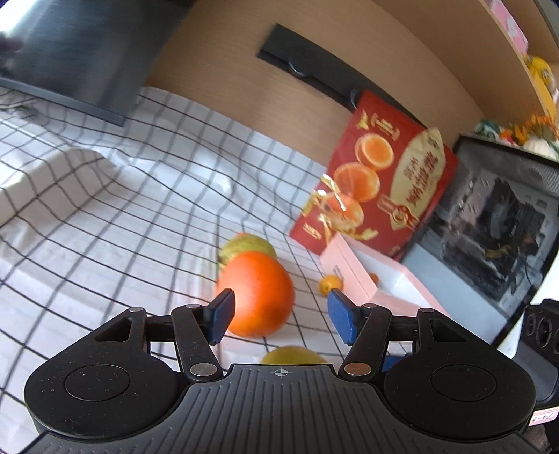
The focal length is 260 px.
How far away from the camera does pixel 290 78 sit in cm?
47.2

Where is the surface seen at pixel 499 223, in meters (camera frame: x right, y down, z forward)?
(0.477, -0.016, 0.419)

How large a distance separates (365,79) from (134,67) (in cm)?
45.6

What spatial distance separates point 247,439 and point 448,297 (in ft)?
1.75

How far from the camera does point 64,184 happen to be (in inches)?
9.43

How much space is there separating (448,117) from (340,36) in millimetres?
362

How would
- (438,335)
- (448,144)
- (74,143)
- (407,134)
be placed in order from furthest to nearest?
1. (448,144)
2. (407,134)
3. (74,143)
4. (438,335)

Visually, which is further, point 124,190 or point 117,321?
point 124,190

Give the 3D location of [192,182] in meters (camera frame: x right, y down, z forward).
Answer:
(-0.150, -0.083, 0.425)

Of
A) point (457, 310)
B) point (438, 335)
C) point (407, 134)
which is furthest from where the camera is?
point (407, 134)

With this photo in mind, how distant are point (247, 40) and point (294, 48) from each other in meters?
0.10

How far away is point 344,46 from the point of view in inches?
17.80

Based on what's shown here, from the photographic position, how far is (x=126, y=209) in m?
0.31

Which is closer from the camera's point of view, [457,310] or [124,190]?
[124,190]

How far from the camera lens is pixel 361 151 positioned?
47.7cm

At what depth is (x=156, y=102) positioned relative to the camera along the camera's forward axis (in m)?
0.43

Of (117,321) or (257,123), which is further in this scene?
(257,123)

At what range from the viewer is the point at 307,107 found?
19.84 inches

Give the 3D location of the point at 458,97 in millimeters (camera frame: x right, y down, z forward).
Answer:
(500, -376, 537)

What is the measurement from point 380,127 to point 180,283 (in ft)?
1.49

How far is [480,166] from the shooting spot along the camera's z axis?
0.45 m

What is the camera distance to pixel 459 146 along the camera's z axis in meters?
0.51

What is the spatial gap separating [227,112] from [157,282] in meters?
0.38
